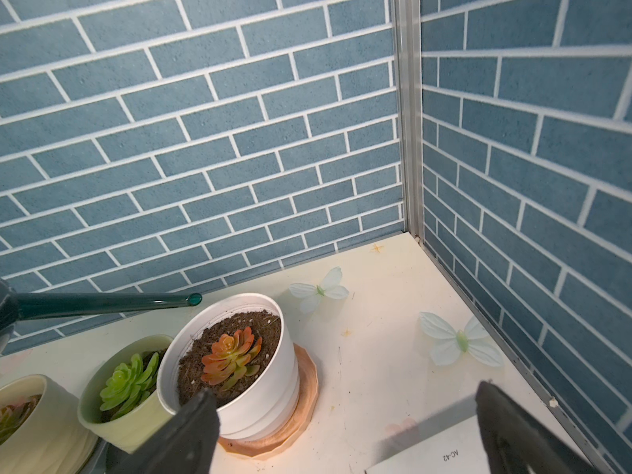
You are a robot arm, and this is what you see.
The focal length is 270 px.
1. From this vantage point, how far off is pixel (515, 19)? Give it in centimeters. Round it.
The camera is separated from pixel (515, 19) by 23 cm.
2. From this vantage point, how far off is pixel (380, 140)? Give it in centimeters. Round it.
The camera is separated from pixel (380, 140) by 49 cm.
3. From this vantage point, how far off is pixel (182, 225)? Give it in centimeters. Round it.
The camera is separated from pixel (182, 225) by 52 cm.
4. From this vantage point, how far off is pixel (589, 138)? Give it in centimeters. Round it.
The camera is separated from pixel (589, 138) by 19 cm.
5. From this vantage point, how far off is pixel (80, 176)? Give it in centimeters. Round it.
The camera is separated from pixel (80, 176) by 45 cm.
